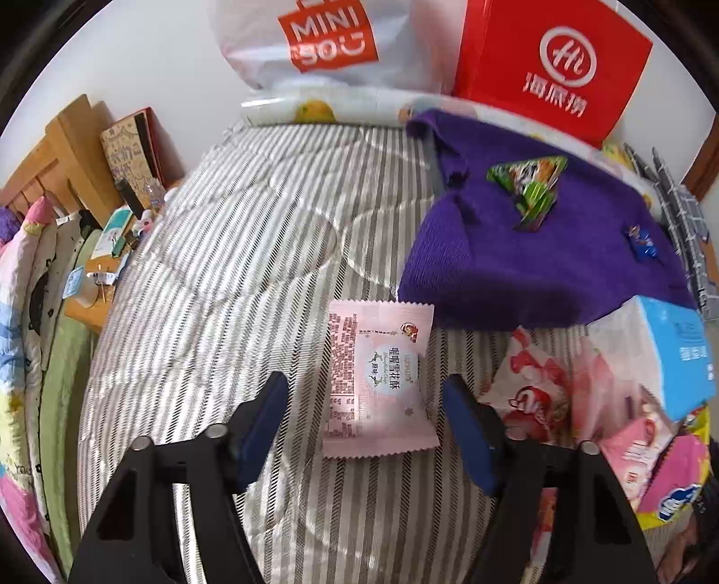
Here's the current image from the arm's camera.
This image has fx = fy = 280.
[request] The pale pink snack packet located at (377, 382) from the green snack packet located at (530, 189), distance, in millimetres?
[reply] ~176 mm
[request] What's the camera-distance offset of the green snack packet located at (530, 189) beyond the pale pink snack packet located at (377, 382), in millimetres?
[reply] ~44 mm
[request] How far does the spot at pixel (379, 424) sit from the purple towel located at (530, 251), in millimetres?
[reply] ~166 mm
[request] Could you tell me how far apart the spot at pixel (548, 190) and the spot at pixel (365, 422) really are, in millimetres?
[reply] ~196 mm
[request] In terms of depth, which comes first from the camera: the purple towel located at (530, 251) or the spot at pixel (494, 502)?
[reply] the spot at pixel (494, 502)
